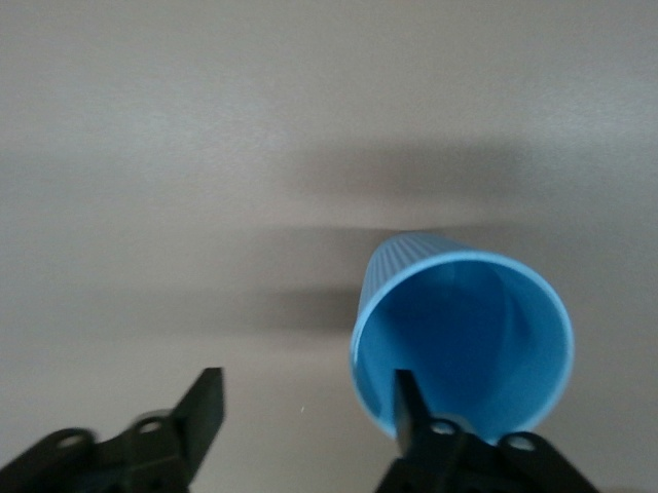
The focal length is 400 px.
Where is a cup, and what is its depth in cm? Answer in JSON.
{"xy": [460, 315], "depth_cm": 23.1}
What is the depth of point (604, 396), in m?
0.262
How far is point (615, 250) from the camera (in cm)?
23.7
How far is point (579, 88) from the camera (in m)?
0.215
